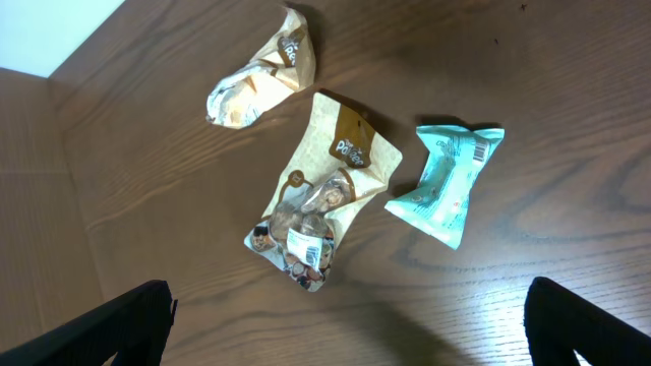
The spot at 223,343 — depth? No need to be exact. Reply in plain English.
51 centimetres or so.

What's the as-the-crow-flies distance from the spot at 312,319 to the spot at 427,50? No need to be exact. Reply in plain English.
About 36 centimetres apart.

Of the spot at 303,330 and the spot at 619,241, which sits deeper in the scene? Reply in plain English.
The spot at 303,330 is the more distant one.

